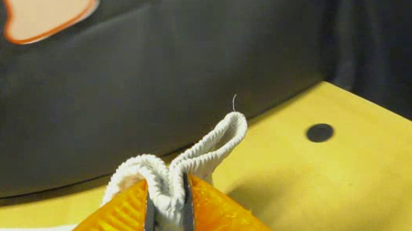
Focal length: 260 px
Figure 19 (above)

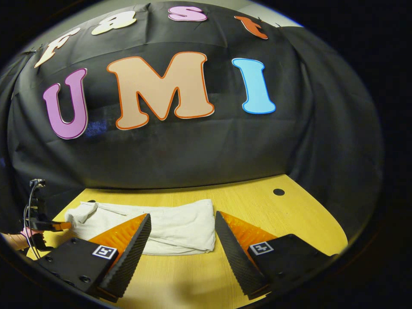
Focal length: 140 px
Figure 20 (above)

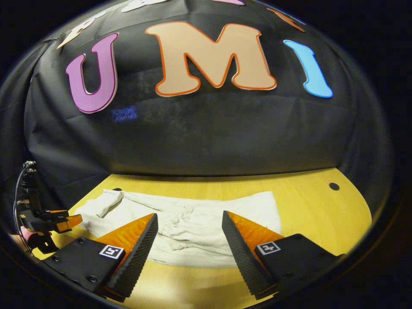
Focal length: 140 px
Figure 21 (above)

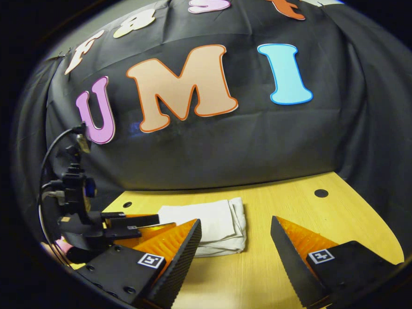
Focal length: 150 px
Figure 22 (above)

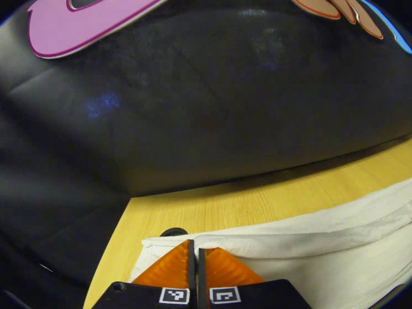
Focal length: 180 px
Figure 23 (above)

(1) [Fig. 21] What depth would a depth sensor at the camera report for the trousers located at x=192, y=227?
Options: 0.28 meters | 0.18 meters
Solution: 0.28 meters
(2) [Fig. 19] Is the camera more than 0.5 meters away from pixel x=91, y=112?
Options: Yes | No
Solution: No
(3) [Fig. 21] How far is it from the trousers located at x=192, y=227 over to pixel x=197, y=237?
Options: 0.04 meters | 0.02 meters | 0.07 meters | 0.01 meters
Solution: 0.04 meters
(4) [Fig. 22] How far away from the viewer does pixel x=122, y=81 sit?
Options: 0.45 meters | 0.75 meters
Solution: 0.45 meters
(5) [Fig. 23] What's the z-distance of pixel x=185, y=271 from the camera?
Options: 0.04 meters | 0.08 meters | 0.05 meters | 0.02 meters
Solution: 0.08 meters
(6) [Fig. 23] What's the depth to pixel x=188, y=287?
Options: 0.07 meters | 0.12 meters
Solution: 0.07 meters
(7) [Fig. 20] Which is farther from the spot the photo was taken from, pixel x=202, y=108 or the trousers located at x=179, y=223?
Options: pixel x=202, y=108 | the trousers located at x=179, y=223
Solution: pixel x=202, y=108
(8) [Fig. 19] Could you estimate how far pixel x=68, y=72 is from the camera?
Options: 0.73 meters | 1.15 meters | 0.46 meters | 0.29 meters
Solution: 0.29 meters
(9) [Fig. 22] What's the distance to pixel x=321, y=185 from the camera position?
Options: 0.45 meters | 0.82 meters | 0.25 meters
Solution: 0.45 meters
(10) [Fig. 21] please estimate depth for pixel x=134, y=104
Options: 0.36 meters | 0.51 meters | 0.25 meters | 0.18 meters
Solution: 0.36 meters
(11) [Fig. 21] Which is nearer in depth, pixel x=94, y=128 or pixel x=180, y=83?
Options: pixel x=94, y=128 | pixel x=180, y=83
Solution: pixel x=180, y=83
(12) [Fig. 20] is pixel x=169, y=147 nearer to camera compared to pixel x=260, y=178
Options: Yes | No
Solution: Yes
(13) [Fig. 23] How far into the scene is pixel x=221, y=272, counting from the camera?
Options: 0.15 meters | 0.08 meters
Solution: 0.08 meters
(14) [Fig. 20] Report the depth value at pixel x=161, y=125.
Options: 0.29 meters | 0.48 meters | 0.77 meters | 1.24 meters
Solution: 0.48 meters
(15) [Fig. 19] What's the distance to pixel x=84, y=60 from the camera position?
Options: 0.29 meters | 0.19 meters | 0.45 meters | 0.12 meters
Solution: 0.29 meters
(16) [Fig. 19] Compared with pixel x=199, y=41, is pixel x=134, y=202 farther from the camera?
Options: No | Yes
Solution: No
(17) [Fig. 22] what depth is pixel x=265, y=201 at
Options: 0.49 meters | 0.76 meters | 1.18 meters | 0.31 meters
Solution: 0.49 meters
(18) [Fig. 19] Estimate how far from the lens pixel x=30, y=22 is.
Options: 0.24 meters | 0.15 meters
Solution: 0.24 meters
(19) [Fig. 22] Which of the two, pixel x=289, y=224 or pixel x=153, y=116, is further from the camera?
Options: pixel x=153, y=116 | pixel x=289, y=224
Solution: pixel x=153, y=116
